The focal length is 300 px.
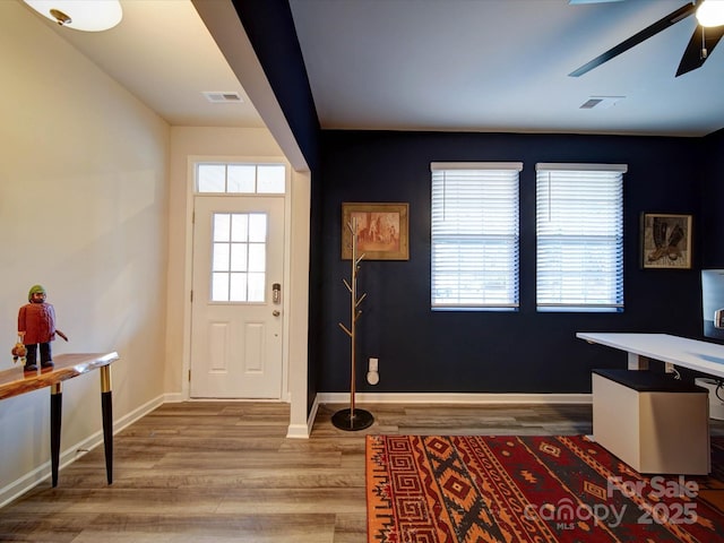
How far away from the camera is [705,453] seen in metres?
1.89

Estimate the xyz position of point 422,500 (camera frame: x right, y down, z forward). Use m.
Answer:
(0.33, 1.26, 1.67)

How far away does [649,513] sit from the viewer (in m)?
1.60

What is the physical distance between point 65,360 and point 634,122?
475 cm

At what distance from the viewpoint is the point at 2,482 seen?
5.41 ft

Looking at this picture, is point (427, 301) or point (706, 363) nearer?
point (706, 363)

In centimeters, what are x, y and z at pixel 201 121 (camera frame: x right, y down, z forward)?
(-155, -145, 294)

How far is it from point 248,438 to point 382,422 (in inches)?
42.7

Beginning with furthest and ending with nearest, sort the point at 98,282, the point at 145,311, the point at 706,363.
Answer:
the point at 145,311 > the point at 98,282 > the point at 706,363

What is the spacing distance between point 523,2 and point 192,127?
2.91 meters

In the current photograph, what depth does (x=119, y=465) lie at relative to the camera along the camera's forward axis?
1994mm

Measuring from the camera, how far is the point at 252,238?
3039 millimetres

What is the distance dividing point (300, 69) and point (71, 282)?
82.3 inches

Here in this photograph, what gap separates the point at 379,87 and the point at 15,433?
10.5ft

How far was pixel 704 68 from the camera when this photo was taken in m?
2.09

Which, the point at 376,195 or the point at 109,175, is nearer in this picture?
the point at 109,175

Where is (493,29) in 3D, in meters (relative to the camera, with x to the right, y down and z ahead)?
(0.78, -1.43, 1.80)

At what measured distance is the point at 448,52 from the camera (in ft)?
6.51

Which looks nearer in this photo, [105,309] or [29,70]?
[29,70]

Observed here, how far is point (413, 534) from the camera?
4.77ft

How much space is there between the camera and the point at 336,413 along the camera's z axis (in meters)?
2.74

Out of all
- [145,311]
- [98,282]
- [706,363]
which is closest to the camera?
[706,363]

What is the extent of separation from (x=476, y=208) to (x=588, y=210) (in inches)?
44.2
